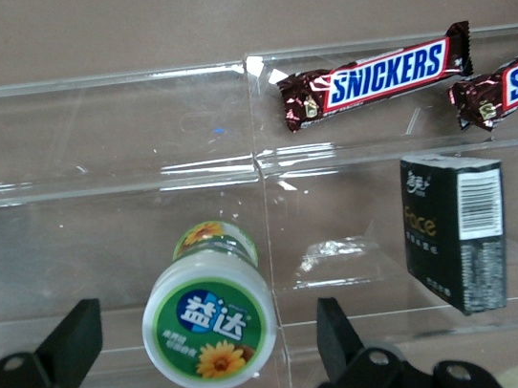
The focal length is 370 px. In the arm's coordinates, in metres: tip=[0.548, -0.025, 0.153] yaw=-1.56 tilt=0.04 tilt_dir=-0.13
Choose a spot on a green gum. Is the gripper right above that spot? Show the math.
Green gum: at (209, 324)
Spot straight below the gripper: (212, 301)
Gap right in the image: about -0.001 m
Gap up in the image: about -0.005 m
Image right, in the arm's axes = (cos(yaw), sin(yaw)) = (cos(-1.56), sin(-1.56)) = (0.011, -1.000)
Image up, in the arm's axes = (-sin(yaw), cos(yaw)) = (1.000, 0.011)
Move = gap right * image right + gap up * image up = -0.001 * (0.011, -1.000) + (-0.005) * (1.000, 0.011) = (-0.005, 0.001) m
Goal = tip + move = (0.548, -0.025) + (-0.005, 0.001) = (0.543, -0.024) m
Distance to move = sqrt((-0.005)^2 + 0.001^2) = 0.005 m
Lined up (within 0.02 m)? 0.005 < 0.02, so yes
